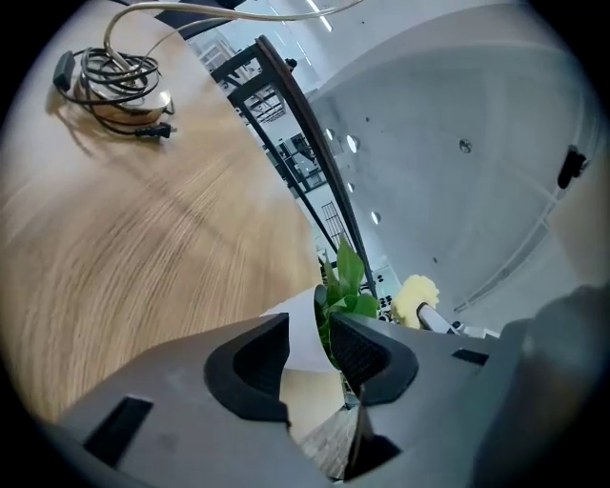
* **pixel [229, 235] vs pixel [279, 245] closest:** pixel [229, 235]
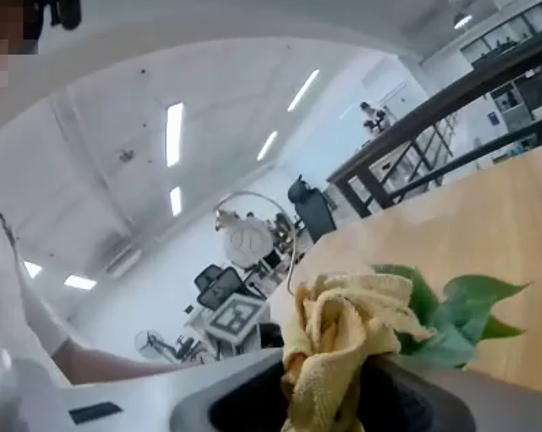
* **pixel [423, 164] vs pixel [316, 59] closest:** pixel [423, 164]
